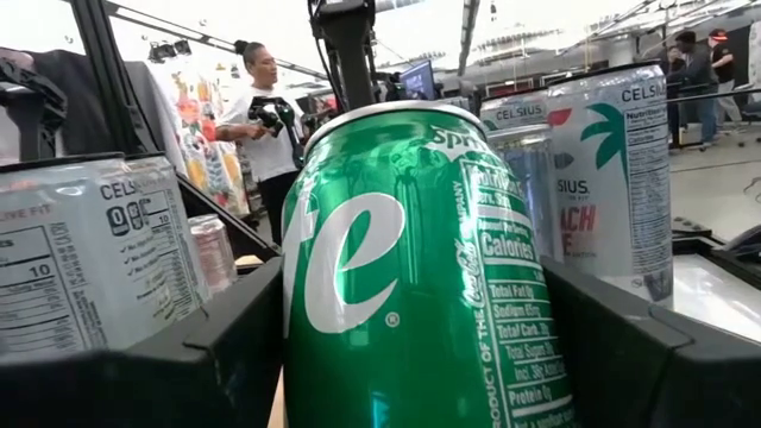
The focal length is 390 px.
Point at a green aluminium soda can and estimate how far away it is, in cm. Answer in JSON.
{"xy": [423, 350], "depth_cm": 7.0}
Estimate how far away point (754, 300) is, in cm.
32.3
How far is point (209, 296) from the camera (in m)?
0.240
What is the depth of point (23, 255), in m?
0.129
